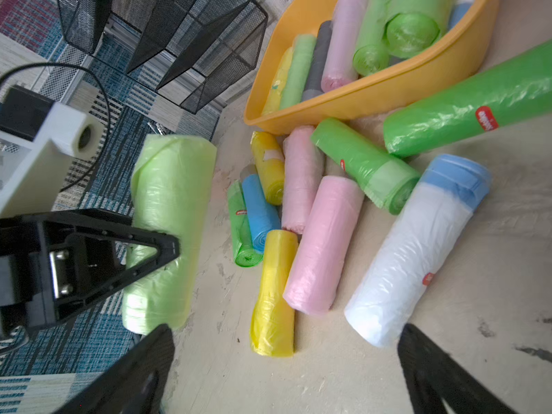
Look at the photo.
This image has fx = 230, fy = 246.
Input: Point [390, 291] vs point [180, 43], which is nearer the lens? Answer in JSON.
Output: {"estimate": "point [390, 291]"}
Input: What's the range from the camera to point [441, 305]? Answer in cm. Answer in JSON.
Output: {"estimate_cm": 18.1}
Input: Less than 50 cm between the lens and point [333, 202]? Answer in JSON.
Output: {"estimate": true}
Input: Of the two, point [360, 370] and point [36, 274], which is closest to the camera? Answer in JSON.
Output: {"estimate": "point [36, 274]"}
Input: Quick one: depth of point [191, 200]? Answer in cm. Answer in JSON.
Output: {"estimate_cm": 20.3}
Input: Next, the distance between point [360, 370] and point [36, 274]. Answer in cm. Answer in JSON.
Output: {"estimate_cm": 25.5}
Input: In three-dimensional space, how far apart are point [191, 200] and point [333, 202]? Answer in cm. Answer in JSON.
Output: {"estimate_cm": 13.8}
